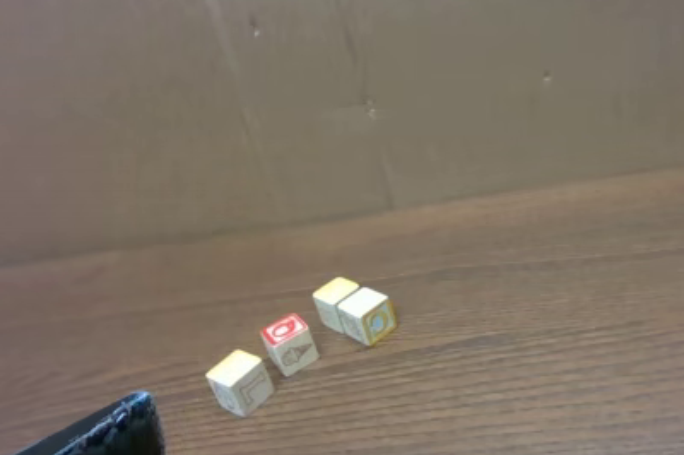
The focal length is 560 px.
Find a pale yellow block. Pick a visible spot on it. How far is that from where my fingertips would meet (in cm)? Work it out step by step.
Where the fingertips would meet: at (425, 425), depth ≈ 9.5 cm
Pale yellow block: at (330, 295), depth ≈ 45.5 cm
Forward = object depth - fingertip depth = 45.5 - 9.5 = 36.0 cm
Right of the fingertips ≈ -7.8 cm
Down from the fingertips ≈ 2.5 cm
Straight-line distance = √(forward² + right² + down²) = √(36.0² + (-7.8)² + 2.5²) = 36.9 cm
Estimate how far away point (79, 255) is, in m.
0.763
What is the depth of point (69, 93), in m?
0.666
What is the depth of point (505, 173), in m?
0.625
